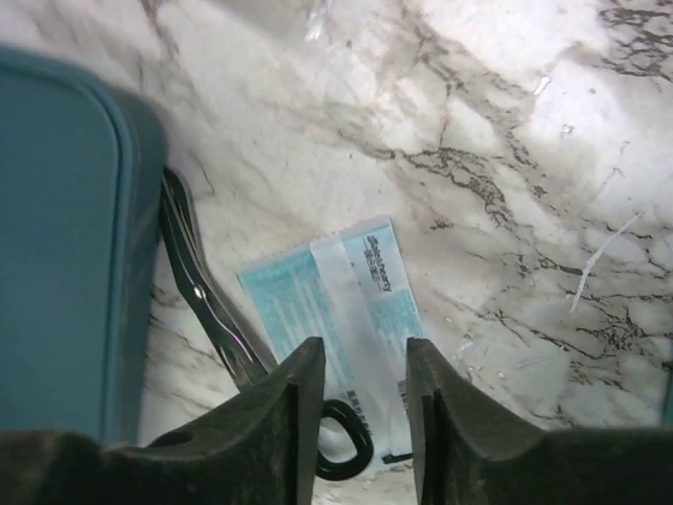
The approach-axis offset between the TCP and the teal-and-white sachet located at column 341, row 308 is 2.9 cm.
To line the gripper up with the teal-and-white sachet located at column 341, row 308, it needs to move 1.0 cm left.
